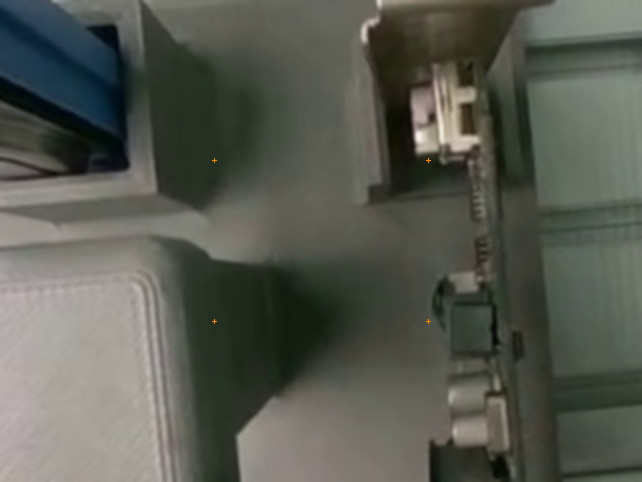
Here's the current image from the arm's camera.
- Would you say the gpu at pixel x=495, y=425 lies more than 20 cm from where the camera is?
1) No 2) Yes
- 1
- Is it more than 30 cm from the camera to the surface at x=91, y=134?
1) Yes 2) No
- 2
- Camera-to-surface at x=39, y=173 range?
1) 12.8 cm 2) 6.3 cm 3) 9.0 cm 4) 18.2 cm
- 4
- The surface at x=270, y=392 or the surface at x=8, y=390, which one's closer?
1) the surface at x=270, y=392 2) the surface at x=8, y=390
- 2
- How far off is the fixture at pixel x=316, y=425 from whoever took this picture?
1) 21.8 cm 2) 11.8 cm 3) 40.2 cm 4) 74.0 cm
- 1
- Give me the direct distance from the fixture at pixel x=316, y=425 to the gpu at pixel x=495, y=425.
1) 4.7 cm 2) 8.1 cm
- 2
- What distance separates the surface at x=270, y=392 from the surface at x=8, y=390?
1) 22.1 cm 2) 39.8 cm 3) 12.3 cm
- 3
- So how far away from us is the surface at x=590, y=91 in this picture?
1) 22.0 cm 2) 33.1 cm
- 1
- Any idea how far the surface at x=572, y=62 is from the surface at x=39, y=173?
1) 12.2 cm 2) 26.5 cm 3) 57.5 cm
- 1
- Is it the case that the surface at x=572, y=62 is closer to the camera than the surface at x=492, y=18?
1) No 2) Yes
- 1
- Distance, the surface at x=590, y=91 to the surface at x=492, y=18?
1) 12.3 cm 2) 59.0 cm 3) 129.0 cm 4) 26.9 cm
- 1
